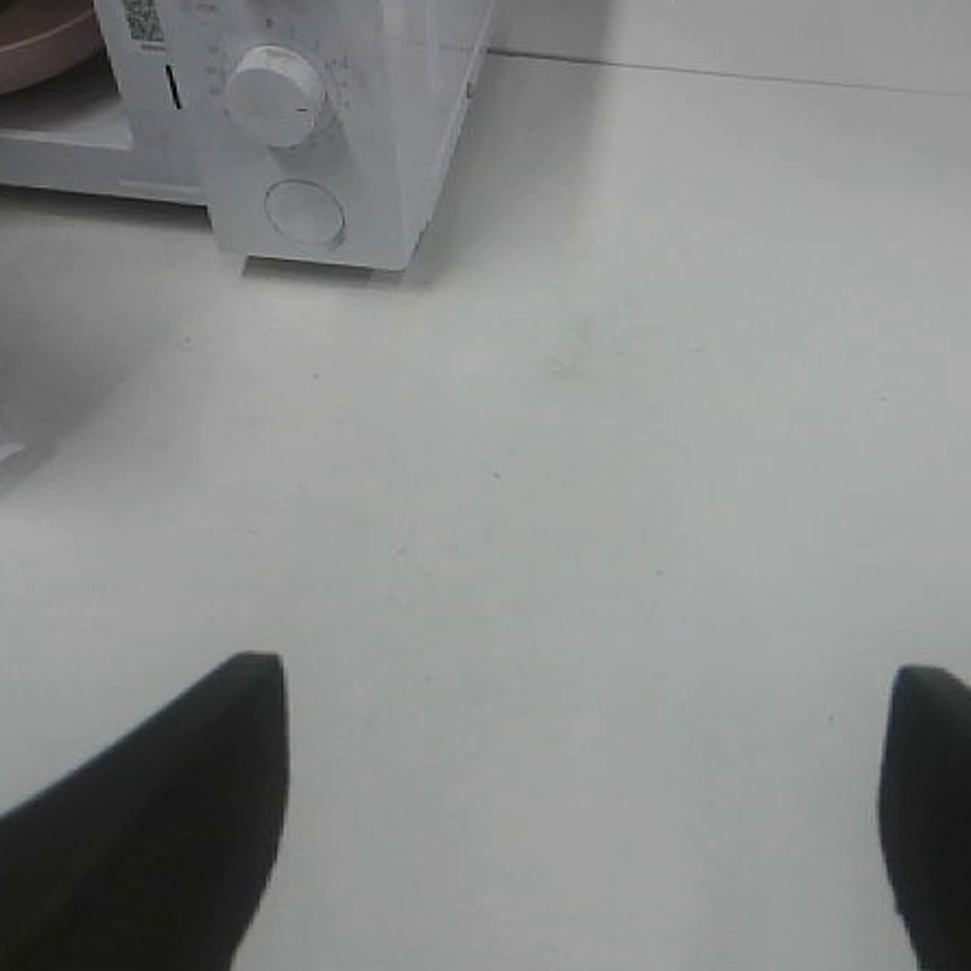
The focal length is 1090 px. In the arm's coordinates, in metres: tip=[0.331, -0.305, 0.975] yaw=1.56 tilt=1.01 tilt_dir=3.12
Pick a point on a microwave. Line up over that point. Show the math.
Microwave: at (358, 101)
Going straight down, the gripper lands: below the picture
Error right in the picture ≈ -0.091 m
Error up in the picture ≈ 0.348 m
Picture right, in the arm's axes = (cos(yaw), sin(yaw)) = (cos(1.56), sin(1.56)) = (0.011, 1.000)
Picture up, in the arm's axes = (-sin(yaw), cos(yaw)) = (-1.000, 0.011)
Move = error right * picture right + error up * picture up = -0.091 * (0.011, 1.000) + 0.348 * (-1.000, 0.011) = (-0.349, -0.087) m
Goal = tip + move = (0.331, -0.305) + (-0.349, -0.087) = (-0.018, -0.392) m
Length of the move = sqrt((-0.349)^2 + (-0.087)^2) = 0.360 m
Lined up already (within 0.02 m)? 0.360 >= 0.02, so no
